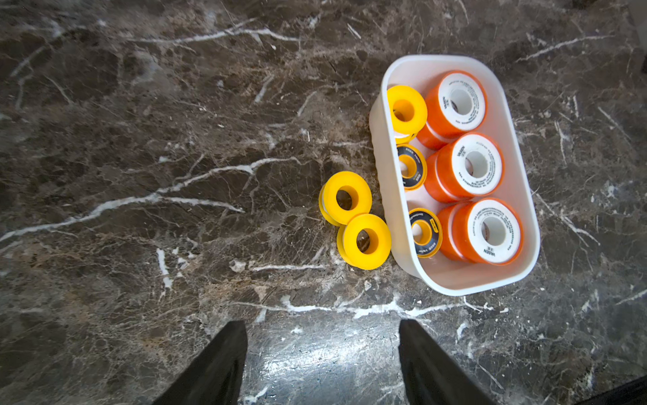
| the white storage box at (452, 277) from gripper fingertips | 22.9 cm. |
| the plain yellow spool at (367, 222) from gripper fingertips | 17.1 cm. |
